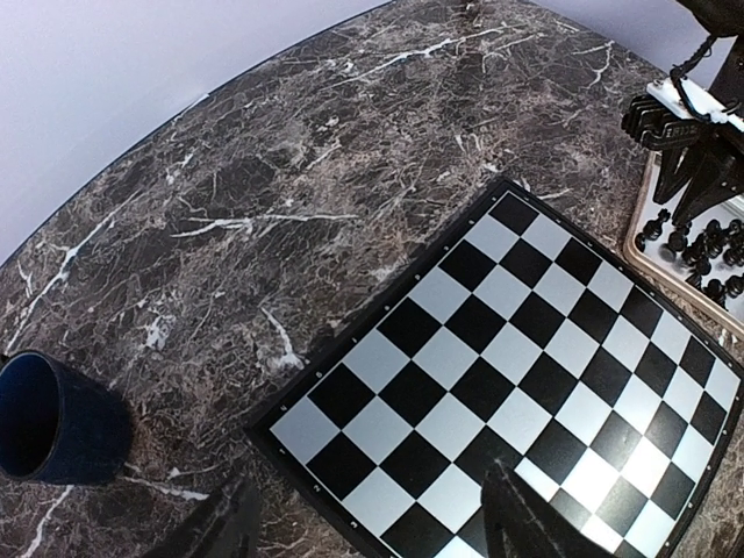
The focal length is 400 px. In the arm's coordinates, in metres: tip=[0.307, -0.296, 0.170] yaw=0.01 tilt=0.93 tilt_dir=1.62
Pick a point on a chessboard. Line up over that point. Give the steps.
Chessboard: at (517, 349)
Spot straight below the gripper: (384, 486)
Gap right in the picture ≈ 0.090 m
Gap up in the picture ≈ 0.081 m
Picture right, in the arm's axes = (cos(yaw), sin(yaw)) = (cos(0.01), sin(0.01)) = (1.000, 0.010)
Picture up, in the arm's axes = (-sin(yaw), cos(yaw)) = (-0.010, 1.000)
Move = gap right × picture right + gap up × picture up = 0.090 × (1.000, 0.010) + 0.081 × (-0.010, 1.000) = (0.089, 0.082) m
Goal = tip + move = (0.307, -0.296) + (0.089, 0.082) = (0.396, -0.214) m
Length of the move = √(0.089² + 0.082²) = 0.121 m
Lined up before moving (within 0.02 m)? 0.121 ≥ 0.02, so no
